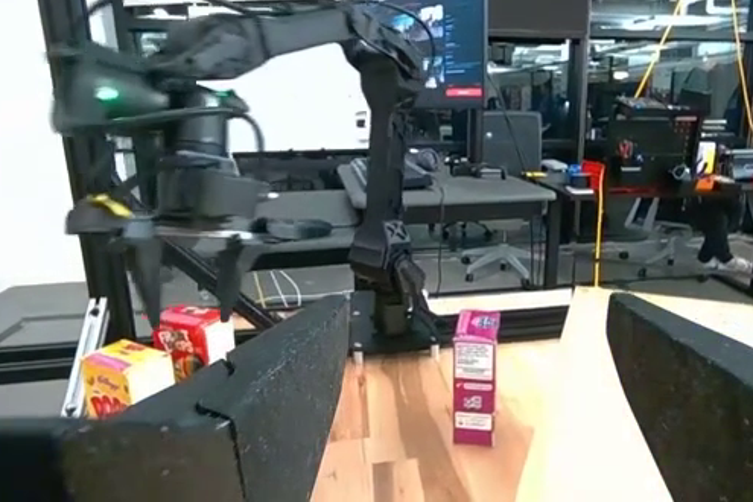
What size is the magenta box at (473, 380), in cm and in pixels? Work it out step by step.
True size ≈ 13.7 cm
Edge pixels: (471, 444), (477, 310)
Size in the image = √((477 - 471)² + (444 - 310)²) = 134 px
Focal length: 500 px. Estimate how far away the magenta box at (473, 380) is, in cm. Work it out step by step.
Depth = focal length × true size / size in the image = 500 × 13.7 / 134 = 51.1 cm
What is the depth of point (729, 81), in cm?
382.4
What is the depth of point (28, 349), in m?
0.67
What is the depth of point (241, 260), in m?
0.46
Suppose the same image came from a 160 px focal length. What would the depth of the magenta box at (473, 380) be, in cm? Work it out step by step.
Depth = focal length × true size / size in the image = 160 × 13.7 / 134 = 16.4 cm
